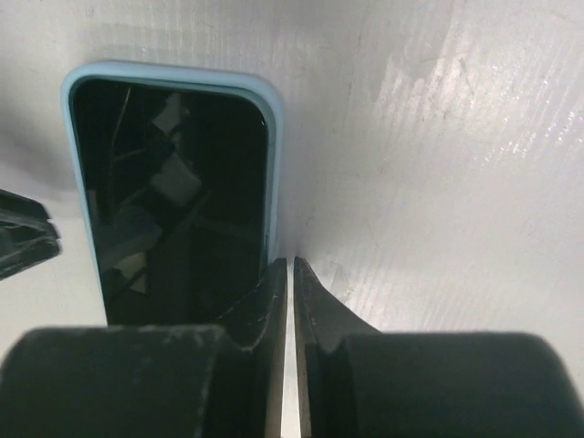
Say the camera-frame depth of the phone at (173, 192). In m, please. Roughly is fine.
0.13
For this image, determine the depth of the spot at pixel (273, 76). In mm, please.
122
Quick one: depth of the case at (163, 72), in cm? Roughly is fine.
12
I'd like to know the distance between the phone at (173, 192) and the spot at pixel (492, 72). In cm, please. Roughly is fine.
12
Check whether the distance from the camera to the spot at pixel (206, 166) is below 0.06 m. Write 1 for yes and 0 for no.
0
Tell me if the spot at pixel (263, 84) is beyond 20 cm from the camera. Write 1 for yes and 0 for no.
0
